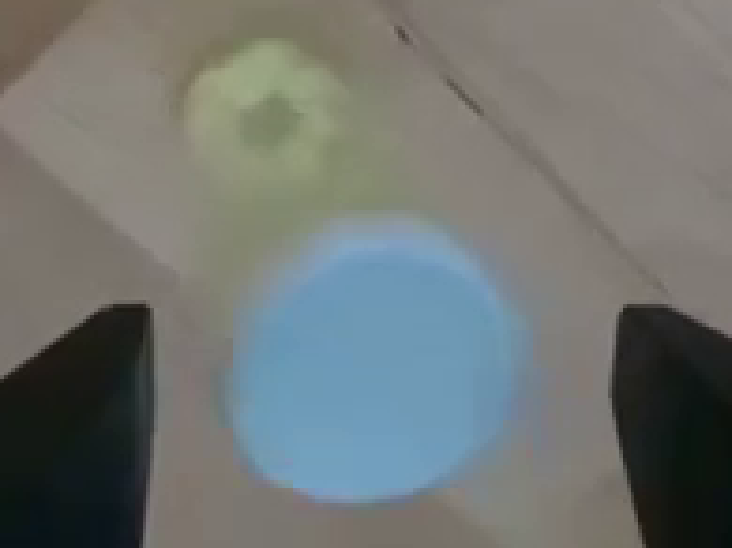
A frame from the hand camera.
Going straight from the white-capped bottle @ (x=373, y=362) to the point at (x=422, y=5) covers 6.5 centimeters.
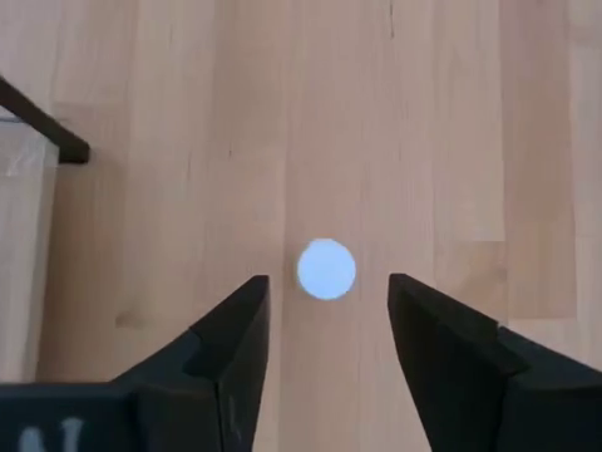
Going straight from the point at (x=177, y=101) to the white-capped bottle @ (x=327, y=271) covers 14.5 centimeters.
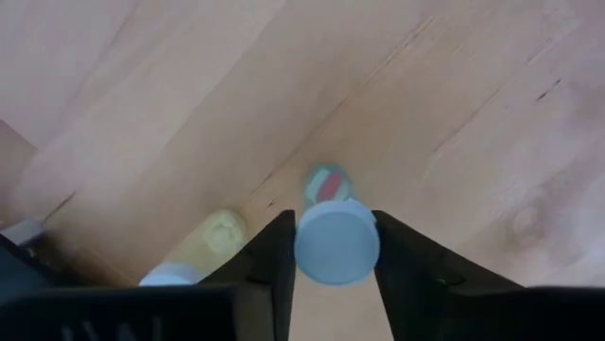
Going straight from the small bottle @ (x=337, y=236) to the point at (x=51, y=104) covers 15.7 centimeters.
